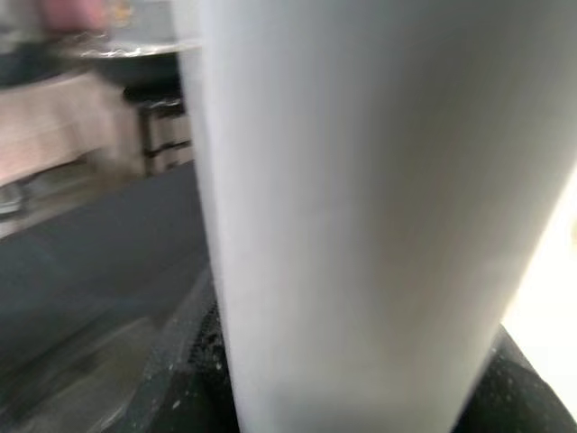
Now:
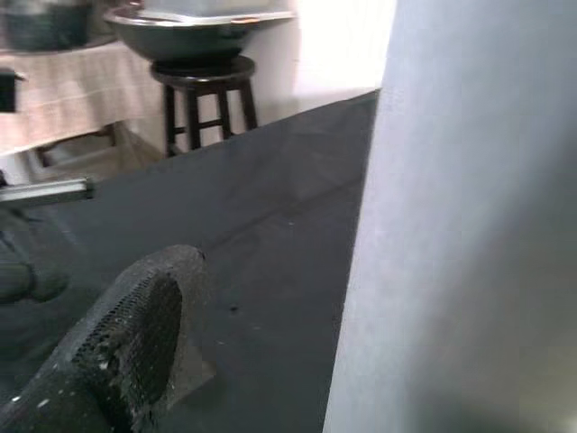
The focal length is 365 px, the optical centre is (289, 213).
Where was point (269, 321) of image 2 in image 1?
hidden
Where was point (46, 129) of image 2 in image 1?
[23, 163]
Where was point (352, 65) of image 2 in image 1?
hidden
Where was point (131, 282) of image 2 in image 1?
on the gripper
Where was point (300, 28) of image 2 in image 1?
hidden
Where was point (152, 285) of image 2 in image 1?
on the gripper
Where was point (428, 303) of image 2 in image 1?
moved
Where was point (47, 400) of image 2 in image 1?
on the gripper
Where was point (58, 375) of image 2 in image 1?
on the gripper
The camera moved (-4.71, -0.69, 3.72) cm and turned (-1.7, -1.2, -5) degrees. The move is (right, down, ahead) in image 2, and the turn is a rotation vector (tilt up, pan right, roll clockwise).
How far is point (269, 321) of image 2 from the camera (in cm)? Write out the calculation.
Match in image 1: hidden, so can't triangulate
Depth by eye ≈ 24.4 cm
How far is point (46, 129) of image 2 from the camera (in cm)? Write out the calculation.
Match in image 1: (23, 163)
Lens distortion: small
With the camera's turn undone = (23, 163) rotated by (1.7, 1.2, 5) degrees = (39, 130)
Shift in x = 39 − 46 = -7 px, too small to triangulate
Depth by eye ≈ 88.3 cm
